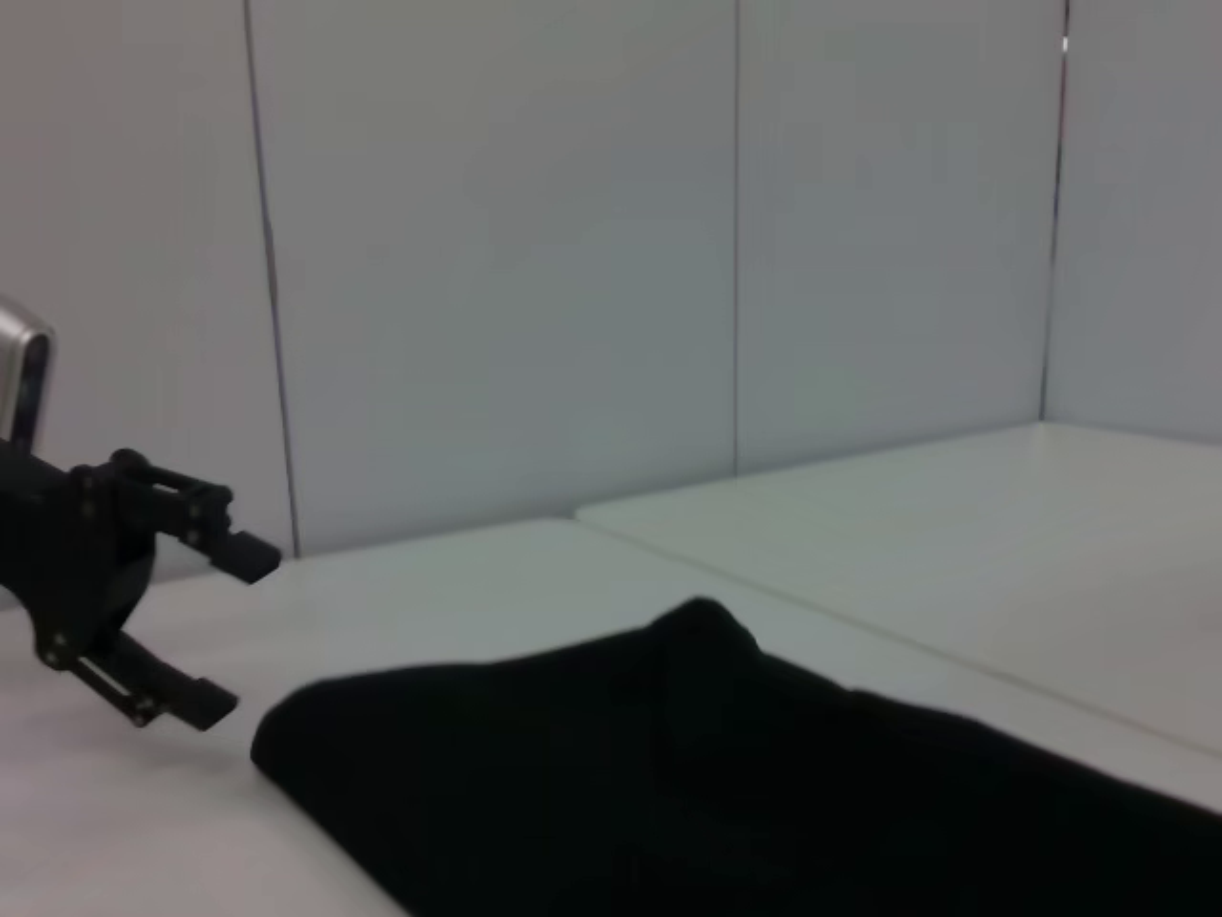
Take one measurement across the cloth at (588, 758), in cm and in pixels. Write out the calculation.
True span ≈ 31.9 cm
Endpoints: (252, 758), (1056, 758)
Span in the image = 1056 - 252 = 804 px
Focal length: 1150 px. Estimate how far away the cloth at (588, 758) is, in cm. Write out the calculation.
Distance from the camera = focal length · true span / span in the image = 1150 · 31.9 / 804 = 45.6 cm
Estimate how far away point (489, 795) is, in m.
0.432
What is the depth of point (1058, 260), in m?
1.170
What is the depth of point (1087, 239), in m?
1.140
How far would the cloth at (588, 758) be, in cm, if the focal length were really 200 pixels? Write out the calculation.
Distance from the camera = focal length · true span / span in the image = 200 · 31.9 / 804 = 7.9 cm
